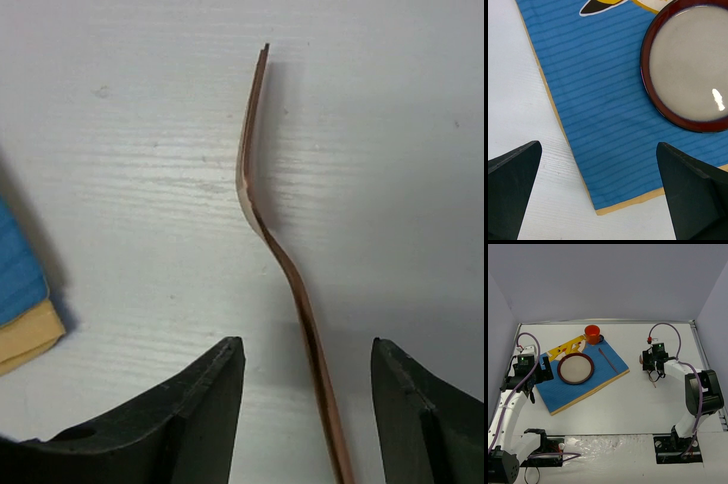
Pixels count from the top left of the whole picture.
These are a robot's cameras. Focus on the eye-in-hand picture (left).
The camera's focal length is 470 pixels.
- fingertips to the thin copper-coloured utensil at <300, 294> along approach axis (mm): 27
